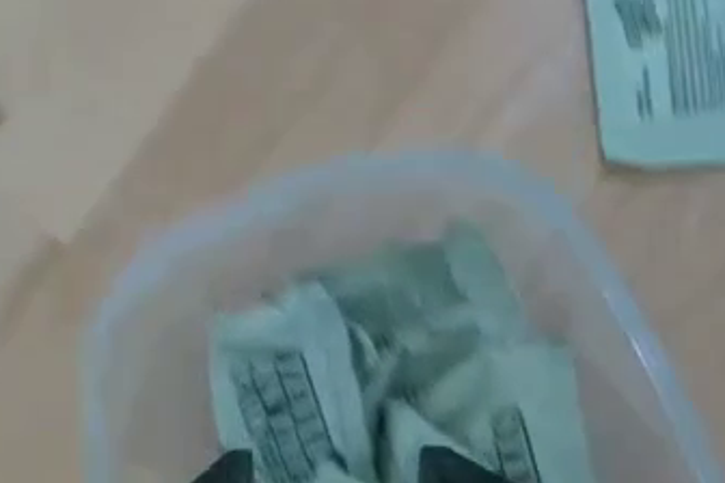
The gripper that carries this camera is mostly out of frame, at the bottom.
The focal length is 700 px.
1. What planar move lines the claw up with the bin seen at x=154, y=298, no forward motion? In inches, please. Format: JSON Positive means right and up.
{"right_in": -1.5, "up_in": 0.3}
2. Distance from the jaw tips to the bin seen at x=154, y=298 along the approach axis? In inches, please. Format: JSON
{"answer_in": 2.6}
